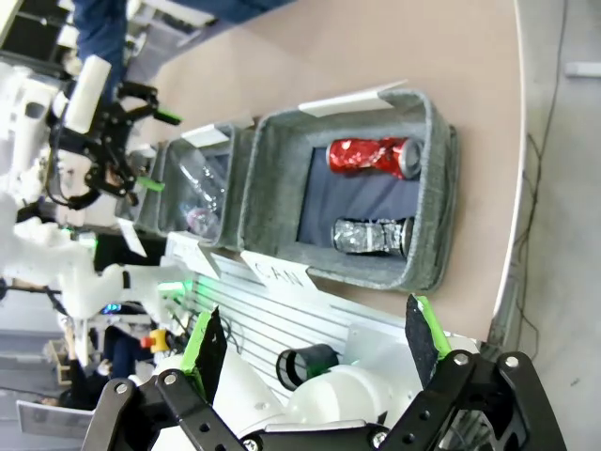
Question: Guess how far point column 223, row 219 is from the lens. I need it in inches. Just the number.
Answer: 22.3

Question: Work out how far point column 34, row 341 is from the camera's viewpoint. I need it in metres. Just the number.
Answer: 4.266

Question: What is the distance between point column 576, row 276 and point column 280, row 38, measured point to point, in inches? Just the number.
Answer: 45.9

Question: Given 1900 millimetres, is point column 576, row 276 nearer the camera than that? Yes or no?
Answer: Yes.

